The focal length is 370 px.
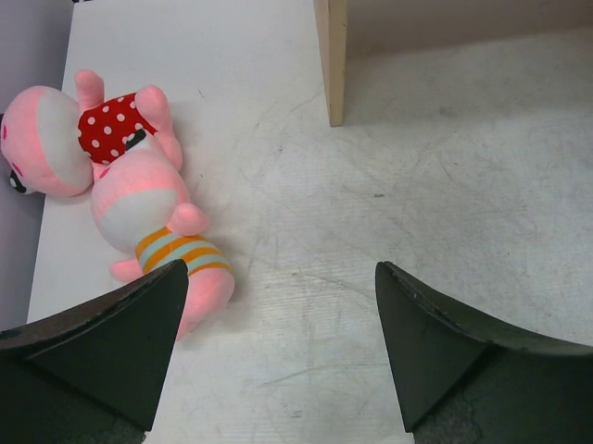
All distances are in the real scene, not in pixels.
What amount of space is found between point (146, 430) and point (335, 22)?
0.294m

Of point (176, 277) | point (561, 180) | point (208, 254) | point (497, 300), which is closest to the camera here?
point (176, 277)

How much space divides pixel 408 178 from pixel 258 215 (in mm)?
166

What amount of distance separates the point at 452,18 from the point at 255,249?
0.379 m

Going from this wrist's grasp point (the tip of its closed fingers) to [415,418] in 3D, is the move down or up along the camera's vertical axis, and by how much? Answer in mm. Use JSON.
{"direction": "down", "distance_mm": 36}

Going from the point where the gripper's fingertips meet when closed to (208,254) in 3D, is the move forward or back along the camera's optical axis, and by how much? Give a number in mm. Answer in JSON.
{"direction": "forward", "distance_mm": 171}

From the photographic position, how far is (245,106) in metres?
0.444

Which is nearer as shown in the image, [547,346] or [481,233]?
[547,346]

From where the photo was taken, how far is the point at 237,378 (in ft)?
1.146

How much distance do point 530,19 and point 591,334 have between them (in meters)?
0.368

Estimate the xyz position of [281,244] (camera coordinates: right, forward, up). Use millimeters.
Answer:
(-14, 386, -20)

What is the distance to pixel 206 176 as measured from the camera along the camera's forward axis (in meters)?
0.420

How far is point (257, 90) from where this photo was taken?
449mm

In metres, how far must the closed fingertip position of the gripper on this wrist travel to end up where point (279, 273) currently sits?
0.230

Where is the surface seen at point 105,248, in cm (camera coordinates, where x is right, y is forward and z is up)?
(-21.1, 40.4, -2.5)

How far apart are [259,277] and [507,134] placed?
0.312m

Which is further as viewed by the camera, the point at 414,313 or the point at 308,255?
the point at 308,255

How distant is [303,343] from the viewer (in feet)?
1.158

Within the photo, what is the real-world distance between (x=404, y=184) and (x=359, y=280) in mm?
116

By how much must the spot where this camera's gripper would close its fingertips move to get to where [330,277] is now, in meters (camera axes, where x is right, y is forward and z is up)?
(0.041, 0.220, -0.035)

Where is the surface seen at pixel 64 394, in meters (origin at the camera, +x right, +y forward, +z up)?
(-0.045, 0.070, -0.033)

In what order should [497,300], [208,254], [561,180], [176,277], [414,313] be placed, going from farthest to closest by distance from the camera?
[561,180], [497,300], [208,254], [176,277], [414,313]

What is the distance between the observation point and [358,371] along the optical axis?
34.0 centimetres

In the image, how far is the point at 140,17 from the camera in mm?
509

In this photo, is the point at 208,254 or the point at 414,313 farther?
the point at 208,254

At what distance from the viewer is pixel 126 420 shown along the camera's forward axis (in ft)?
0.315

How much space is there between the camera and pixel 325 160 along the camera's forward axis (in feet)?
1.346
